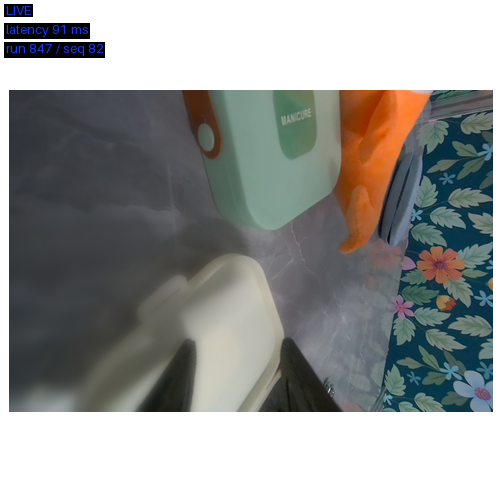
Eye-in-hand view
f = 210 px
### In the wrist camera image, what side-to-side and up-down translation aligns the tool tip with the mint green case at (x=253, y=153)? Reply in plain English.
That's 0.2 in right and 3.0 in up.

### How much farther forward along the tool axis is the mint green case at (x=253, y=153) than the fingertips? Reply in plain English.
Looks like 1.7 in.

